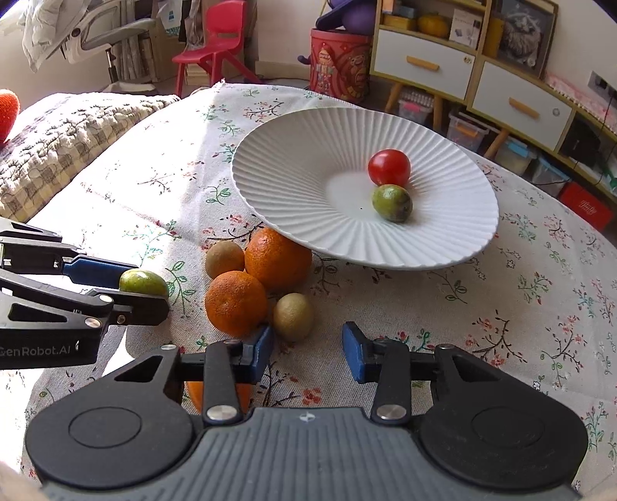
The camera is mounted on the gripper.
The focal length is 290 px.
The range from the camera to the spot at (409, 307) is 0.174 meters.
Depth comparison of the spot at (246, 199) and the spot at (199, 140): the farther is the spot at (199, 140).
distance from the spot at (246, 199) to the spot at (156, 231) is roughly 0.092 meters
The distance from the camera to the spot at (536, 235) is 0.232 meters.
In camera coordinates, the spot at (156, 231) has a depth of 0.205 meters.
